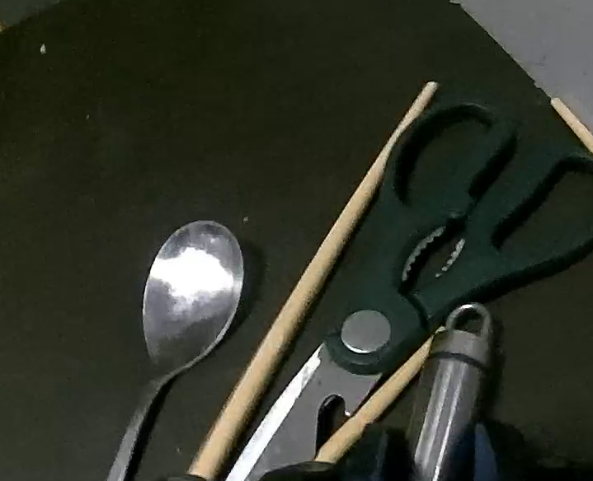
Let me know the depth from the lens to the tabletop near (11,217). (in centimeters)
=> 26.7 centimeters.
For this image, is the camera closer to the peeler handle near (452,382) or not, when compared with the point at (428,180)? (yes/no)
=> Yes.
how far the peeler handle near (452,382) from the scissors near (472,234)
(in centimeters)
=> 7.6 centimeters.
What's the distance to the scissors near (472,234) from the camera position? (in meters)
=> 0.199 meters.
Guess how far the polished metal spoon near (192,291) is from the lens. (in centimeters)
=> 20.2 centimeters.
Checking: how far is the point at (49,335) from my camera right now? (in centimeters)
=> 21.9 centimeters.
